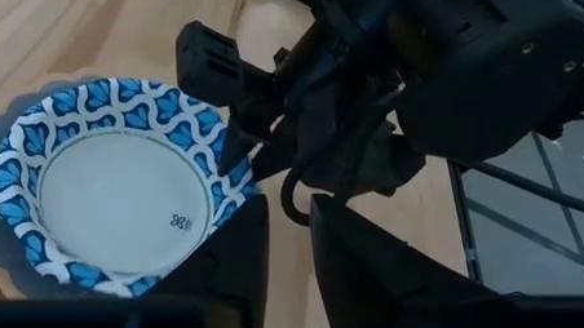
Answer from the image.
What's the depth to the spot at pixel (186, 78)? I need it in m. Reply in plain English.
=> In this image, the depth of the spot at pixel (186, 78) is roughly 0.225 m.
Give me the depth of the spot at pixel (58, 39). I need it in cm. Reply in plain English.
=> Seen from the camera, the spot at pixel (58, 39) lies at a depth of 37.7 cm.
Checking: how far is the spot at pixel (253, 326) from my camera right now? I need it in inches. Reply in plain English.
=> The spot at pixel (253, 326) lies at roughly 2.6 in from the camera.
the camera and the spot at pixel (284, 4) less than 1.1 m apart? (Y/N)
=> Y.
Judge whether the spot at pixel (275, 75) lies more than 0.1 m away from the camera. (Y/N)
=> Y.
